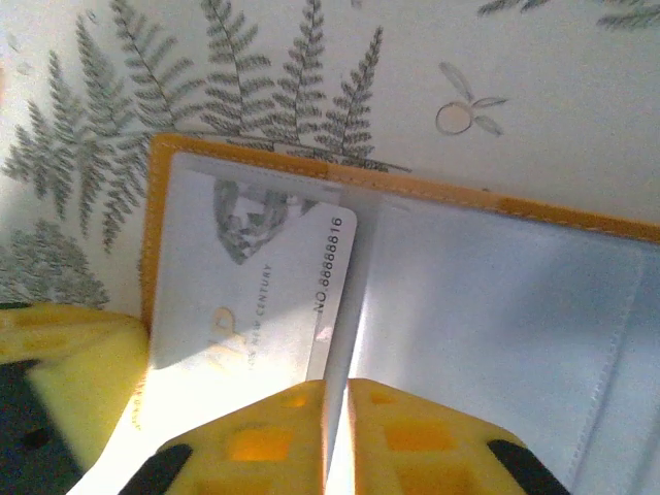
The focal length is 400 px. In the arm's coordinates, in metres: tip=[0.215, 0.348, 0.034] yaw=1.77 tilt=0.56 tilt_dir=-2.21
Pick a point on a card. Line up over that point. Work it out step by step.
Card: at (241, 283)
Going straight down, the gripper lands at: (359, 378)
Offset right in the image ≈ -0.032 m
Offset up in the image ≈ 0.026 m
Image right, in the arm's axes = (cos(yaw), sin(yaw)) = (cos(1.77), sin(1.77)) = (-0.198, 0.980)
Image up, in the arm's axes = (-sin(yaw), cos(yaw)) = (-0.980, -0.198)
Move = offset right × image right + offset up × image up = -0.032 × (-0.198, 0.980) + 0.026 × (-0.980, -0.198) = (-0.019, -0.037) m
Target = tip + move = (0.215, 0.348) + (-0.019, -0.037) = (0.196, 0.311) m
Distance to move = √((-0.019)² + (-0.037)²) = 0.042 m
Lined up before moving (within 0.02 m)? 0.042 ≥ 0.02, so no
